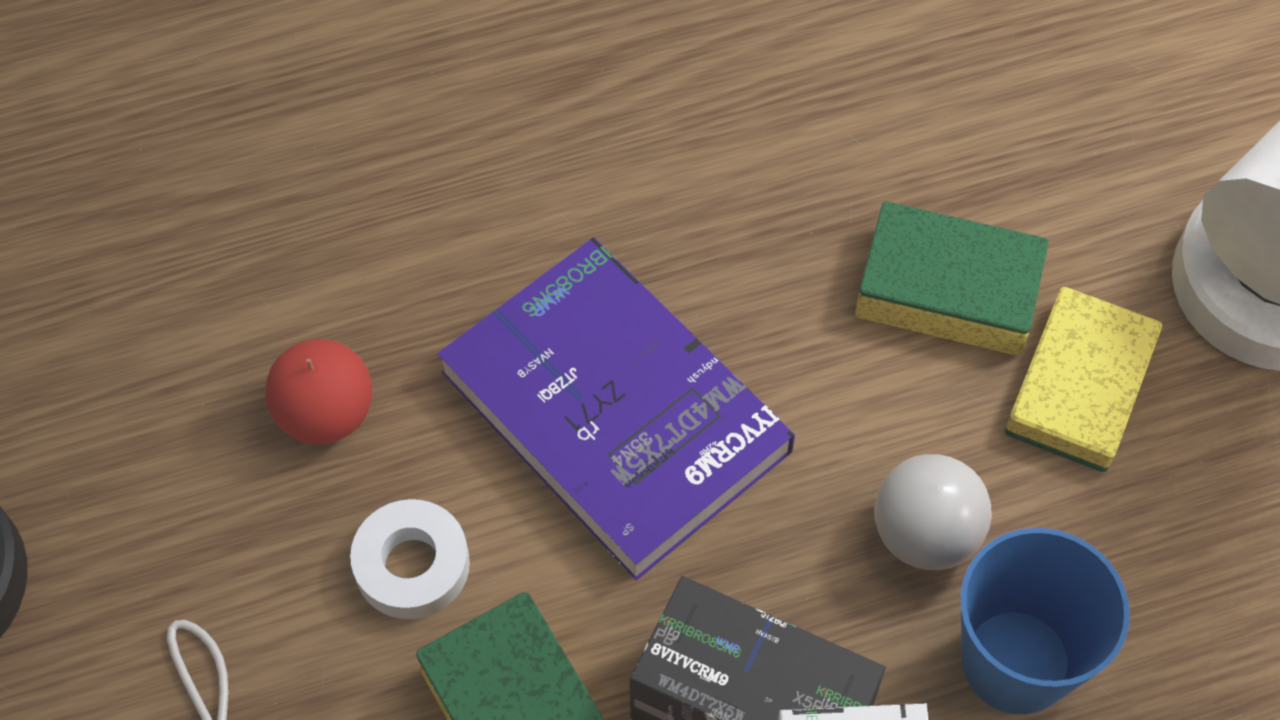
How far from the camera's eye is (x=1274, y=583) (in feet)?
3.680

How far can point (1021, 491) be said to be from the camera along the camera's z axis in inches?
45.27

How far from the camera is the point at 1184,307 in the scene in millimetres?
1199

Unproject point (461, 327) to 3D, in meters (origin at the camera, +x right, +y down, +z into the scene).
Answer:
(-0.112, -0.020, 1.204)

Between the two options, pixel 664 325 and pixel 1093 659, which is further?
pixel 664 325

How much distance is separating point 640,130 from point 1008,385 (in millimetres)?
296

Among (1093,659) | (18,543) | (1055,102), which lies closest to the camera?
(1093,659)

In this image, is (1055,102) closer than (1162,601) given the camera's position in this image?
No

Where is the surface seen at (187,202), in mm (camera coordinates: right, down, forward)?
(-294, -102, 1249)

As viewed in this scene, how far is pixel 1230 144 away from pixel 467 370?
1.726 feet

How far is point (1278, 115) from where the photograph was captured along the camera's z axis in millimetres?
1277

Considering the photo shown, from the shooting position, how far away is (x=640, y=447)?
1136mm

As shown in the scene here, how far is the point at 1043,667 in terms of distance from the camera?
1094mm

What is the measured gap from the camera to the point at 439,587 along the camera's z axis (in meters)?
1.103

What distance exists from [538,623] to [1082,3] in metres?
0.588

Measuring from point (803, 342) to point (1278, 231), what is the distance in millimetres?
289

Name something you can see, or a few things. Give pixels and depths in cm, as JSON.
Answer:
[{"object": "sponge", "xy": [952, 278], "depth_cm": 117.9}, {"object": "ball", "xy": [932, 512], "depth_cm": 107.5}]

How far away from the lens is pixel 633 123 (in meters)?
1.276
